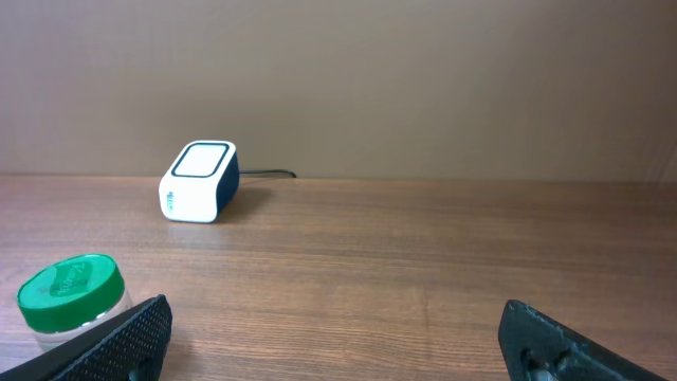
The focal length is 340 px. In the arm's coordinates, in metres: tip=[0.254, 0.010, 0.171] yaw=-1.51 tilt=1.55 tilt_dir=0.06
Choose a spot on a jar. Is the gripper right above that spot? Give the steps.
Jar: at (74, 295)
Going straight down, the gripper lands: below the image
Error right in the image: about -0.194 m
Error up in the image: about 0.121 m
Image right, in the arm's axes = (cos(yaw), sin(yaw)) = (cos(-1.51), sin(-1.51)) = (0.061, -0.998)
Image up, in the arm's axes = (-sin(yaw), cos(yaw)) = (0.998, 0.061)
Move = error right * image right + error up * image up = -0.194 * (0.061, -0.998) + 0.121 * (0.998, 0.061) = (0.109, 0.201) m
New position = tip + move = (0.254, 0.010) + (0.109, 0.201) = (0.363, 0.211) m
Length of the move = sqrt(0.109^2 + 0.201^2) = 0.229 m
Lined up (within 0.02 m)? 0.229 >= 0.02, so no
